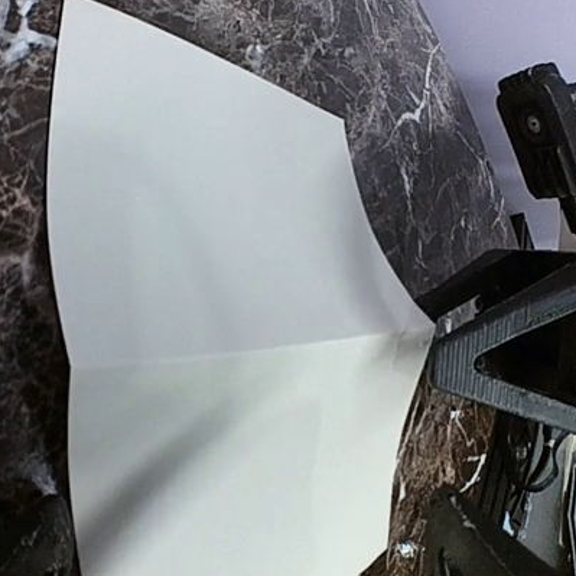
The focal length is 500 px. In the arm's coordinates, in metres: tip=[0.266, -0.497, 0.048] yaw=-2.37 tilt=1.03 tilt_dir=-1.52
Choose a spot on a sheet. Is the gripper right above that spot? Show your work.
Sheet: pixel (249, 339)
Going straight down, the gripper lands at: (156, 499)
Gap right in the image ~ 0.032 m
Gap up in the image ~ 0.044 m
Image right, in the arm's axes = (cos(yaw), sin(yaw)) = (cos(-2.37), sin(-2.37)) = (-0.717, -0.697)
Image up, in the arm's axes = (-sin(yaw), cos(yaw)) = (0.697, -0.717)
Move = gap right * image right + gap up * image up = 0.032 * (-0.717, -0.697) + 0.044 * (0.697, -0.717) = (0.008, -0.054) m
Target = tip + move = (0.266, -0.497) + (0.008, -0.054) = (0.274, -0.551) m
Length of the move = sqrt(0.008**2 + (-0.054)**2) = 0.055 m
Lined up (within 0.02 m)? 0.055 >= 0.02, so no
